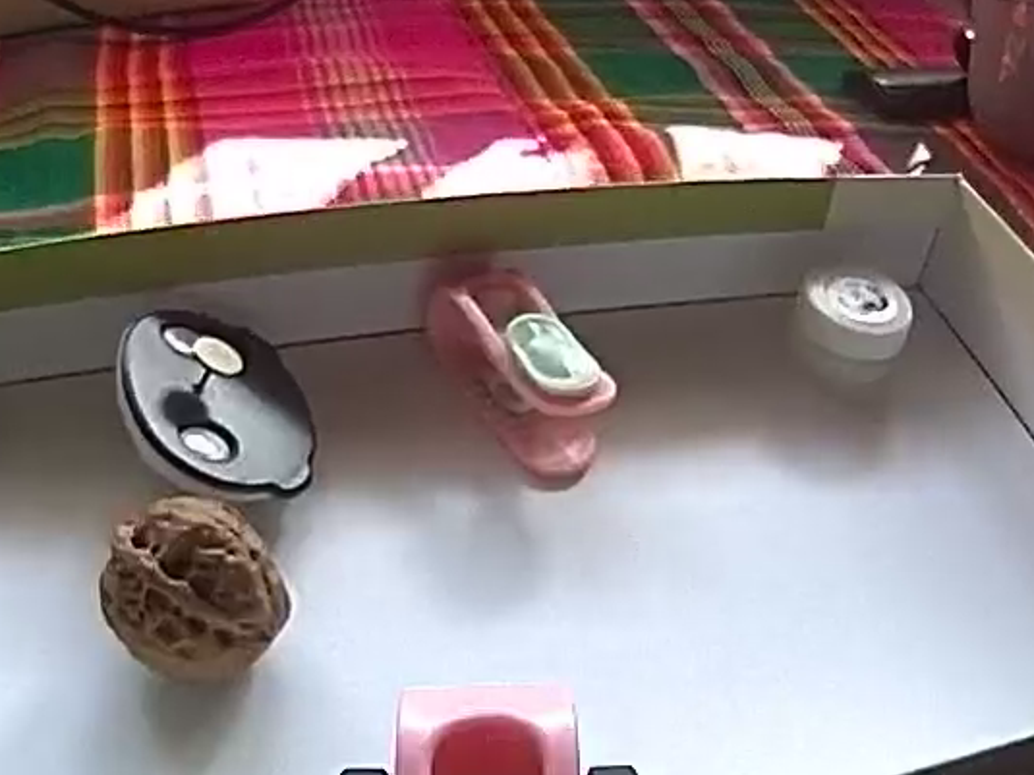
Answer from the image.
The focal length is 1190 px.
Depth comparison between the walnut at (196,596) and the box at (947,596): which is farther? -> The box.
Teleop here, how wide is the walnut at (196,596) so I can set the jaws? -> 2.8 cm.
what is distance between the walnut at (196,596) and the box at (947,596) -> 14.6 cm.
